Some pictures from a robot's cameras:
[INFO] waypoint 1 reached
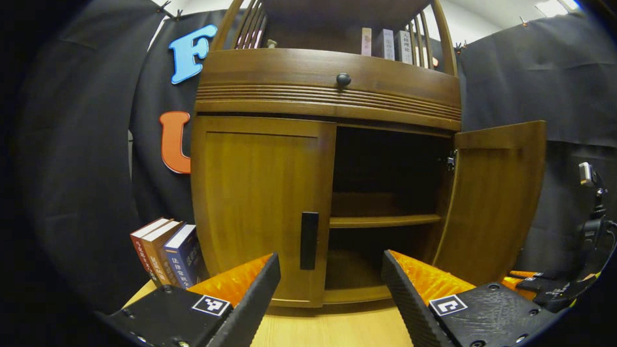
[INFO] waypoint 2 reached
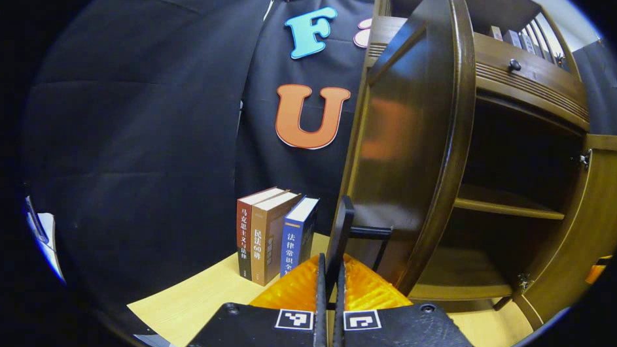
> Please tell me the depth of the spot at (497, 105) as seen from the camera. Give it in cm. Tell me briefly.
The spot at (497, 105) is at a depth of 23.1 centimeters.
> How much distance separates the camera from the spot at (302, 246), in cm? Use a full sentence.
The spot at (302, 246) lies at roughly 42.7 centimeters from the camera.
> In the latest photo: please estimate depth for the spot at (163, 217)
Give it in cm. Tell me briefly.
The camera depth at the spot at (163, 217) is 62.4 centimeters.
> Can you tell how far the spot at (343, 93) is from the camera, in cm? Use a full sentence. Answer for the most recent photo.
The z-distance from the camera to the spot at (343, 93) is 71.8 centimeters.
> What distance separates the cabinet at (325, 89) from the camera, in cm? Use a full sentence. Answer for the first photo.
From the lens, the cabinet at (325, 89) is about 33.1 centimeters away.
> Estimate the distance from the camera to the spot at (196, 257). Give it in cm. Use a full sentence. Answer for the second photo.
The distance from the camera to the spot at (196, 257) is 75.3 centimeters.
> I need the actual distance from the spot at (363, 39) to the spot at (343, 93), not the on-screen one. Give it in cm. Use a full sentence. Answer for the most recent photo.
The distance from the spot at (363, 39) to the spot at (343, 93) is 30.0 centimeters.
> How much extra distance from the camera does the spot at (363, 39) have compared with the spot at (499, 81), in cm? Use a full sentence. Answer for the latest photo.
The depth gap between the spot at (499, 81) and the farther spot at (363, 39) is 46.8 centimeters.
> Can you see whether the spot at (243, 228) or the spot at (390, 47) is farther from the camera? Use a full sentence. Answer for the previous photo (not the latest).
Of the spot at (243, 228) and the spot at (390, 47), the one farther from the camera is the spot at (390, 47).
